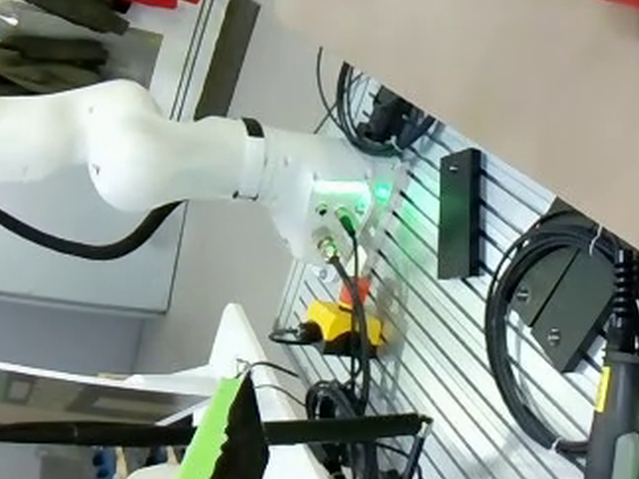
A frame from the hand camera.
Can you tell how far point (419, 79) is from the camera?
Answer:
67.5 centimeters
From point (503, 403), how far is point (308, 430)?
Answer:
20.8 centimeters
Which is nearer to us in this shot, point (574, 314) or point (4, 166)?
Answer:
Point (574, 314)
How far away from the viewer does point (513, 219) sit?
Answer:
74.2 centimeters
